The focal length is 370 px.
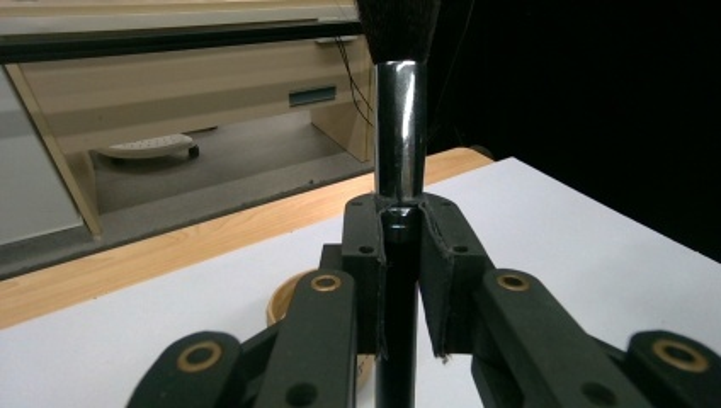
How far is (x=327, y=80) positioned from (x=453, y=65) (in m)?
0.511

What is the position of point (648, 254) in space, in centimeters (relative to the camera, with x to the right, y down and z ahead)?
(33.4, 5.8, 42.6)

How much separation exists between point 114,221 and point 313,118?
3.829ft

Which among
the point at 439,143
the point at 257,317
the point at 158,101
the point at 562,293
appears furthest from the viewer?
the point at 439,143

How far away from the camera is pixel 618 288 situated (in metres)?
0.381

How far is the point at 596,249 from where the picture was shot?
1.411 ft

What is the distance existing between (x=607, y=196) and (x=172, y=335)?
1280mm

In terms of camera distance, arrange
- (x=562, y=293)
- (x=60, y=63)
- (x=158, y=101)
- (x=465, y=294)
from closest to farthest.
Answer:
1. (x=465, y=294)
2. (x=562, y=293)
3. (x=60, y=63)
4. (x=158, y=101)

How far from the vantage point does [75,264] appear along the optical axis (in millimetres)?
406

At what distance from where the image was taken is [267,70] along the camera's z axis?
1.377 m

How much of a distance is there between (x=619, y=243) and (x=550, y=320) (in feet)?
1.557

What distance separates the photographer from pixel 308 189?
5.386ft

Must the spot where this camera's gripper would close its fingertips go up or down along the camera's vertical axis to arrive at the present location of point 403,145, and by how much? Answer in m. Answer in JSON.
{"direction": "up", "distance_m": 0.020}

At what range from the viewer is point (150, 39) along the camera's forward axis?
864mm

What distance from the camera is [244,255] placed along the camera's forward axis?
15.73 inches

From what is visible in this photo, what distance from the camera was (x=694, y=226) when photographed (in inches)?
38.31

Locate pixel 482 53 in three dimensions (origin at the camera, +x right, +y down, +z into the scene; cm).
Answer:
(45.7, -57.0, 139.3)

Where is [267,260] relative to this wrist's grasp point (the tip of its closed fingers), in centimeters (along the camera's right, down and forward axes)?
(-11.0, 5.4, 28.3)

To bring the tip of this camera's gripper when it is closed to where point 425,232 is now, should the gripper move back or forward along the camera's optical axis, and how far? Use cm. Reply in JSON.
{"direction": "back", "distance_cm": 3.1}

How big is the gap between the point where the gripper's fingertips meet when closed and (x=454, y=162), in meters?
0.551

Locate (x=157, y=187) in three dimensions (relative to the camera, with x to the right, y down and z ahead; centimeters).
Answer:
(-89.1, -7.1, 160.6)

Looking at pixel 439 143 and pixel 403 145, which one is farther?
pixel 439 143

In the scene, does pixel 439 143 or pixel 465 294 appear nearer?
pixel 465 294

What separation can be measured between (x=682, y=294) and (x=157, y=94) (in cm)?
139.4

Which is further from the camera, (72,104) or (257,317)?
(72,104)

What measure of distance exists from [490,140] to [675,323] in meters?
1.255

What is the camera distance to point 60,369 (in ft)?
0.941
